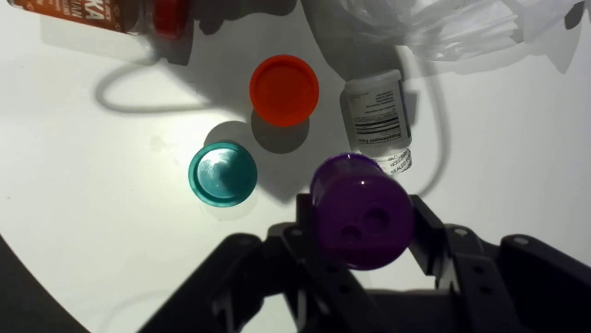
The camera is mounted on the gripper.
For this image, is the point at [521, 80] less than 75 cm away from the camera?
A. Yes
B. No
A
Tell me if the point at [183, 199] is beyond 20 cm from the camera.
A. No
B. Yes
B
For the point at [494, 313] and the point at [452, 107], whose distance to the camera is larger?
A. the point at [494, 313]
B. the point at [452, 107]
B
